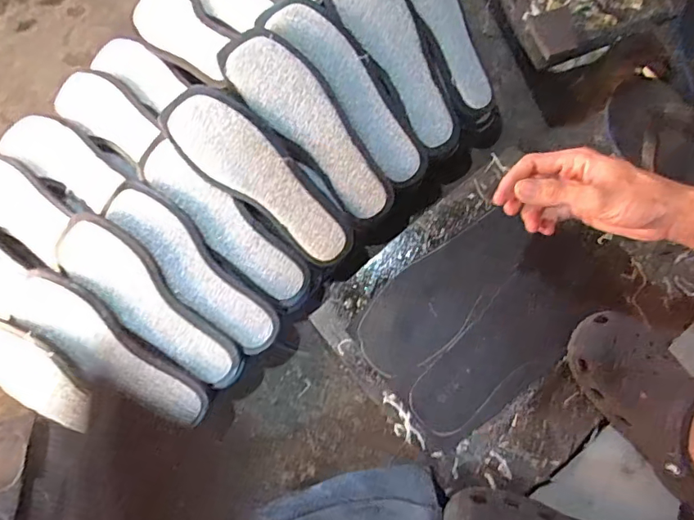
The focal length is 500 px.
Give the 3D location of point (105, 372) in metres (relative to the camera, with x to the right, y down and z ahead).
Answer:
(-0.258, 0.121, 0.561)

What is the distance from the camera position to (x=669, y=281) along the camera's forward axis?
591mm

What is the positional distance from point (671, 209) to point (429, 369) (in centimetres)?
29.1

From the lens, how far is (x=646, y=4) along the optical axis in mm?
571

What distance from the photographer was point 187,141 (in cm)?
56.2

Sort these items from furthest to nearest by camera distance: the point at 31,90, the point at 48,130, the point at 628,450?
the point at 31,90, the point at 48,130, the point at 628,450

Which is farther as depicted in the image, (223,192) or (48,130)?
(48,130)

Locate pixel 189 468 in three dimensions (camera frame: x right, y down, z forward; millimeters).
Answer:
(-186, 249, 614)

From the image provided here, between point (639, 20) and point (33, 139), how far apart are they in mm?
758

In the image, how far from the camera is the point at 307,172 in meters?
0.580

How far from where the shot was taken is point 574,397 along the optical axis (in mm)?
525

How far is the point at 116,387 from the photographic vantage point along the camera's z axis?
1.844 ft

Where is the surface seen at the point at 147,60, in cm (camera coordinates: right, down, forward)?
(-25.0, -25.3, 65.4)

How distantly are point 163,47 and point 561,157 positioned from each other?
0.497 metres

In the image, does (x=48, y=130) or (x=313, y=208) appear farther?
(x=48, y=130)

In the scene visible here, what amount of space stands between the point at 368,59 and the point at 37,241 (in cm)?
43.8

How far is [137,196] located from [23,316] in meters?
0.181

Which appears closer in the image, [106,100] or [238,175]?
[238,175]

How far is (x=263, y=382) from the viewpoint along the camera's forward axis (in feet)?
2.064

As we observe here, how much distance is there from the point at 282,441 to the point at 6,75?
0.660 meters

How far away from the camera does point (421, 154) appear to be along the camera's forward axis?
1.971 feet

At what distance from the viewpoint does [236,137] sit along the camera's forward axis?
56.1 cm

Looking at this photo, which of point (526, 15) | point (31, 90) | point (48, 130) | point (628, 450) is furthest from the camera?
point (31, 90)
